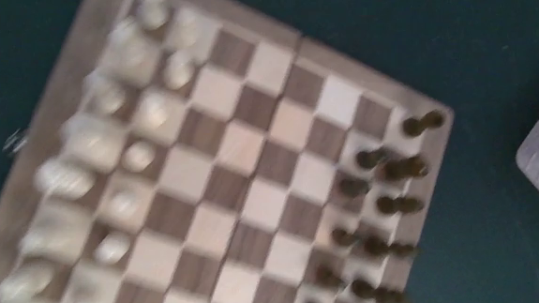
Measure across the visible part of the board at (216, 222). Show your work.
Actual size ≈ 28.5 cm
Edge pixels: (16, 163), (406, 279)
Apparent size = sqrt((406 - 16)^2 + (279 - 163)^2) = 407 px
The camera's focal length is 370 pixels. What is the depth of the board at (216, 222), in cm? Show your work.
Distance from the camera = focal length * actual size / apparent size = 370 * 28.5 / 407 = 25.9 cm
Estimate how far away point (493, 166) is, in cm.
34.2
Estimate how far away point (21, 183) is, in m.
0.225
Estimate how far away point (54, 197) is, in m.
0.229
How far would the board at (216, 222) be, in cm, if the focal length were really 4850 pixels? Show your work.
Distance from the camera = focal length * actual size / apparent size = 4850 * 28.5 / 407 = 339.6 cm
